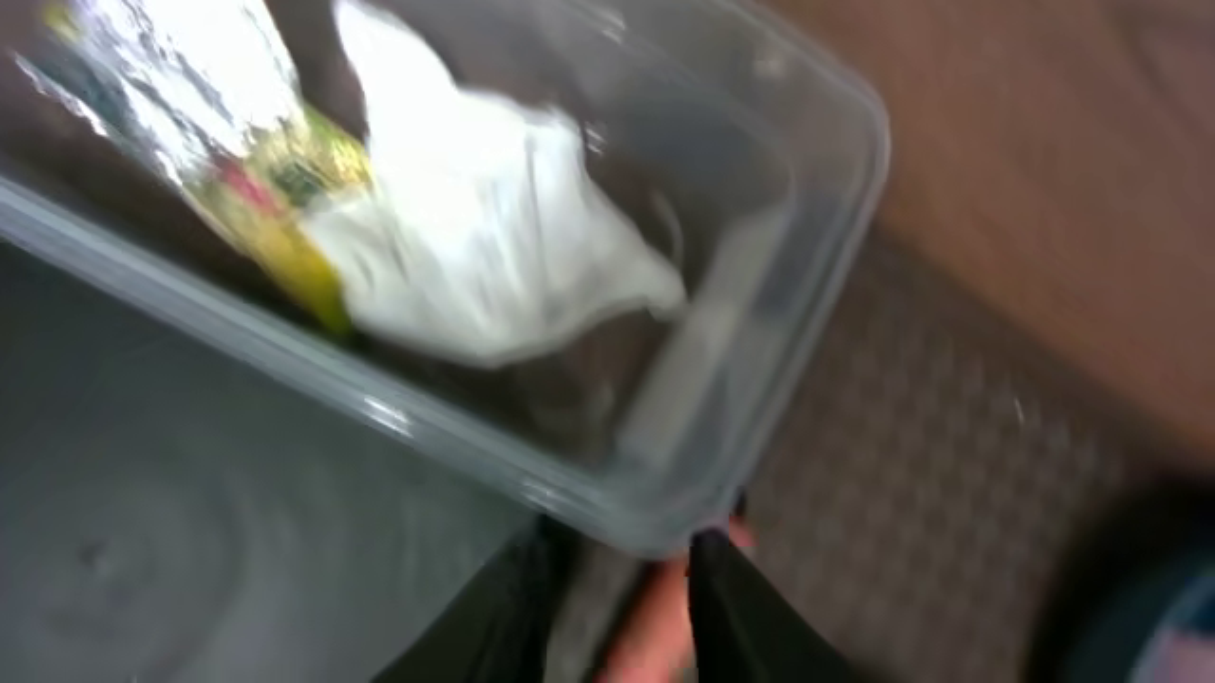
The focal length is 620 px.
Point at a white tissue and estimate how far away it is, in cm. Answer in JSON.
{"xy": [486, 255], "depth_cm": 21.2}
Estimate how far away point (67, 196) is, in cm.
20.2
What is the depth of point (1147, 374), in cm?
30.2
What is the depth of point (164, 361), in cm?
20.5
